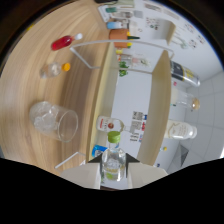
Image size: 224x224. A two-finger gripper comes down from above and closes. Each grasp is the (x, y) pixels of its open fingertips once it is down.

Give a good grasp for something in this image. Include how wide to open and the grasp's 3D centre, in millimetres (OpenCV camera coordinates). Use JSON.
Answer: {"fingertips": [[53, 76], [63, 61]], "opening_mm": 49, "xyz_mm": [-124, -102, 153]}

